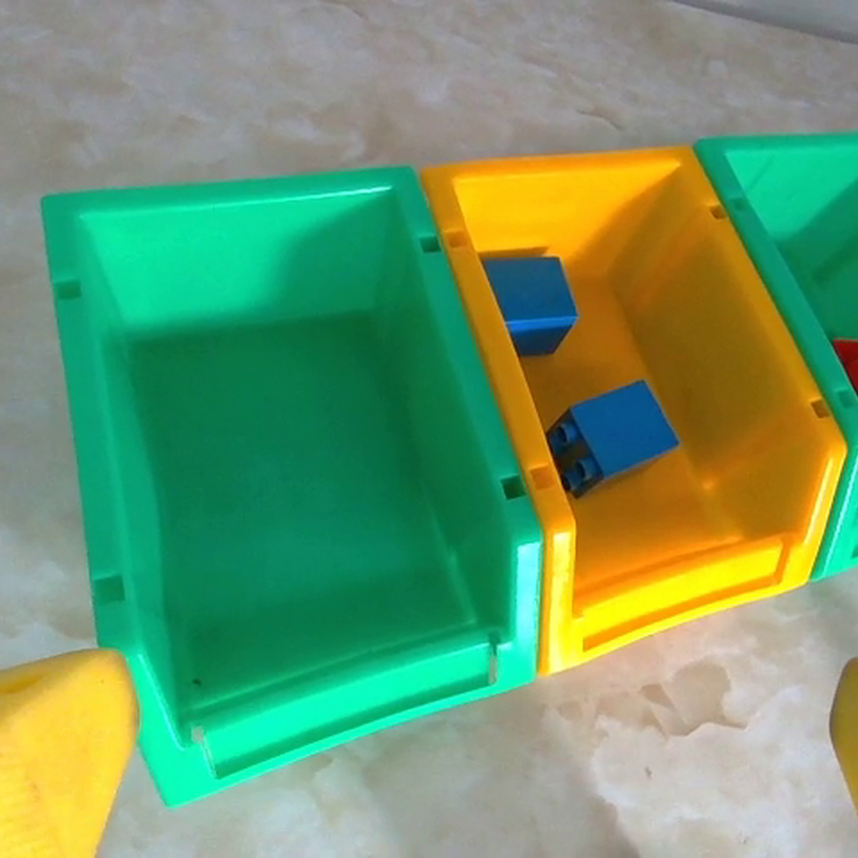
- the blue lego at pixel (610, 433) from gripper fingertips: 0.195 metres
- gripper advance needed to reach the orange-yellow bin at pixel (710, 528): 0.188 metres
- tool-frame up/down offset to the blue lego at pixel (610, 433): down by 0.050 metres
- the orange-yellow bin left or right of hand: right
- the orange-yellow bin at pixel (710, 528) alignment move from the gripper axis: right by 0.099 metres and down by 0.098 metres
